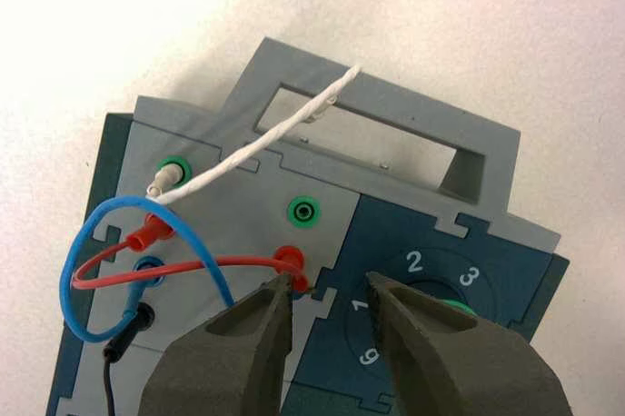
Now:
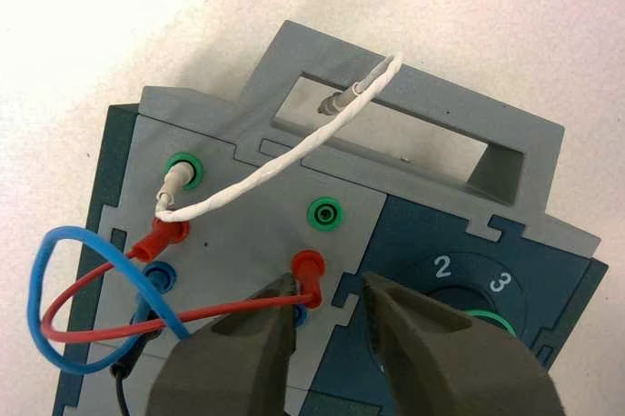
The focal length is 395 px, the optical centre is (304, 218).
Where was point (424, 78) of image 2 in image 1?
[390, 88]
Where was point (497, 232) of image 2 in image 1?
[464, 229]
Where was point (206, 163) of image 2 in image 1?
[194, 165]
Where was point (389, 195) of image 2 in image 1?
[362, 195]
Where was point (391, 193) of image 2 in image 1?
[363, 193]
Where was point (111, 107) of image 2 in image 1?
[108, 115]
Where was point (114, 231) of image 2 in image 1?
[109, 228]
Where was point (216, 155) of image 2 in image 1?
[203, 158]
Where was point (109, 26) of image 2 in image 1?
[109, 46]
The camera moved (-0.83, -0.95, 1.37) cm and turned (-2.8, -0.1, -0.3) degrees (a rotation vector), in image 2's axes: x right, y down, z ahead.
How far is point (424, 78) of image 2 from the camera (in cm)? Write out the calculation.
Match in image 1: (390, 88)
Lens distortion: small
Without the rotation = (390, 88) rotated by (2.8, 0.1, 0.3) degrees = (393, 67)
Disparity in x = 393 − 424 = -31 px
Pixels from centre = 393 − 304 = 89 px
Depth = (focal length × move right − pixels from centre × move ahead) / disparity = (395 × (-0.83) − 89 × 1.37) / (-31) = (-327.85 − 121.93) / (-31) = -449.78 / (-31) = 14.5 cm
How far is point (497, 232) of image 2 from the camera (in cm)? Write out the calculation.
Match in image 1: (464, 229)
Lens distortion: small
Without the rotation = (464, 229) rotated by (2.8, 0.1, 0.3) degrees = (465, 211)
Disparity in x = 465 − 497 = -32 px
Pixels from centre = 465 − 304 = 161 px
Depth = (focal length × move right − pixels from centre × move ahead) / disparity = (395 × (-0.83) − 161 × 1.37) / (-32) = (-327.85 − 220.57) / (-32) = -548.42 / (-32) = 17.1 cm
